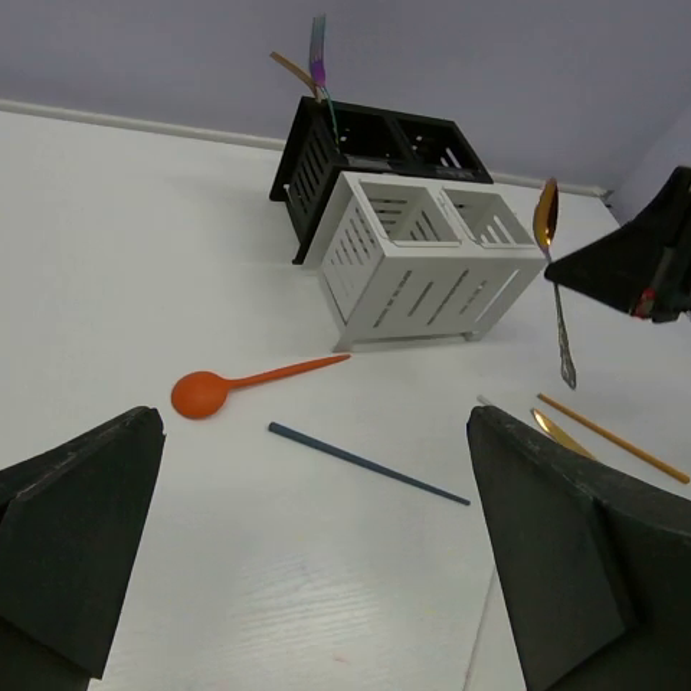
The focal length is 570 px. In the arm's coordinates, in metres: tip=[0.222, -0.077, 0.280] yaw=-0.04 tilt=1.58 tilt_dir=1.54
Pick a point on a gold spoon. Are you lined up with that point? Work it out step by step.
Gold spoon: at (549, 208)
Where the gripper would land if lowered vertically: (183, 644)
Error right in the image ≈ 0.209 m
Error up in the image ≈ 0.286 m
Image right, in the arm's axes = (cos(yaw), sin(yaw)) = (cos(-0.04), sin(-0.04)) = (0.999, -0.040)
Image up, in the arm's axes = (-sin(yaw), cos(yaw)) = (0.040, 0.999)
Move = error right × image right + error up × image up = 0.209 × (0.999, -0.040) + 0.286 × (0.040, 0.999) = (0.220, 0.277) m
Goal = tip + move = (0.222, -0.077) + (0.220, 0.277) = (0.442, 0.200) m
Distance to move = √(0.220² + 0.277²) = 0.354 m
Lined up (within 0.02 m)? 0.354 ≥ 0.02, so no
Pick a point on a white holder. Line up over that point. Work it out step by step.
White holder: at (426, 258)
Where the gripper would land if lowered vertically: (183, 644)
Error right in the image ≈ 0.135 m
Error up in the image ≈ 0.273 m
Image right, in the arm's axes = (cos(yaw), sin(yaw)) = (cos(-0.04), sin(-0.04)) = (0.999, -0.040)
Image up, in the arm's axes = (-sin(yaw), cos(yaw)) = (0.040, 0.999)
Move = error right × image right + error up × image up = 0.135 × (0.999, -0.040) + 0.273 × (0.040, 0.999) = (0.146, 0.267) m
Goal = tip + move = (0.222, -0.077) + (0.146, 0.267) = (0.368, 0.190) m
Distance to move = √(0.146² + 0.267²) = 0.304 m
Lined up to begin with (within 0.02 m)? 0.304 ≥ 0.02, so no
